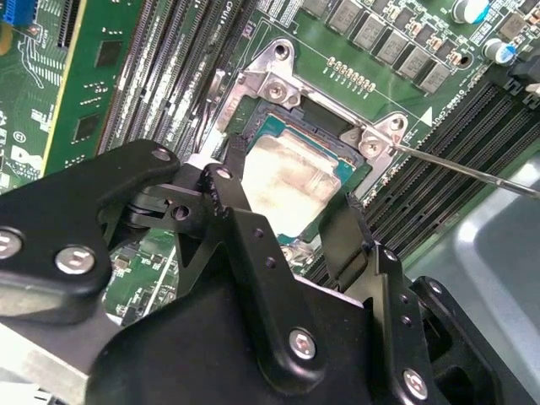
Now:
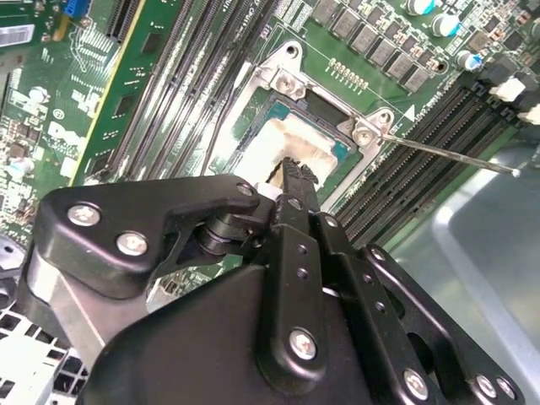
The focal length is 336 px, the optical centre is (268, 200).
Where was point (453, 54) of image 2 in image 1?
[479, 44]
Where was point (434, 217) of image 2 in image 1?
[457, 232]
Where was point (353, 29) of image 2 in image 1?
[355, 20]
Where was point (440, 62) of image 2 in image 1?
[463, 54]
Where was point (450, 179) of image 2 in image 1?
[476, 190]
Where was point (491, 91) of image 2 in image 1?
[529, 88]
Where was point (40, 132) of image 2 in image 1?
[3, 158]
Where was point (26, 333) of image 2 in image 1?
hidden
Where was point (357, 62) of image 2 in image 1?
[361, 59]
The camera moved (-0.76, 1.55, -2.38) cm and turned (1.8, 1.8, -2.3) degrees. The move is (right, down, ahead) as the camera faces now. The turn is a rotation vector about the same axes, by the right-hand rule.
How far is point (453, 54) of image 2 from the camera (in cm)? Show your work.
Match in image 1: (479, 44)
Lens distortion: small
Without the rotation = (479, 44) rotated by (-1.8, -1.8, 2.3) degrees = (468, 68)
Parallax in x = 468 - 453 = 15 px
Pixels from centre = 468 - 268 = 200 px
Depth = (focal length * move right - pixels from centre * move ahead) / parallax = (336 * (-0.76) - 200 * (-2.38)) / 15 = (-255.36 - (-476)) / 15 = 220.64 / 15 = 14.7 cm
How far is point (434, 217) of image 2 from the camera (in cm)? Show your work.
Match in image 1: (457, 232)
Lens distortion: small
Without the rotation = (457, 232) rotated by (-1.8, -1.8, 2.3) degrees = (442, 249)
Parallax in y = 249 - 217 = 32 px
Pixels from centre = 249 - 200 = 49 px
Depth = (focal length * move down - pixels from centre * move ahead) / parallax = (336 * 1.55 - 49 * (-2.38)) / 32 = (520.8 - (-116.62)) / 32 = 637.42 / 32 = 19.9 cm
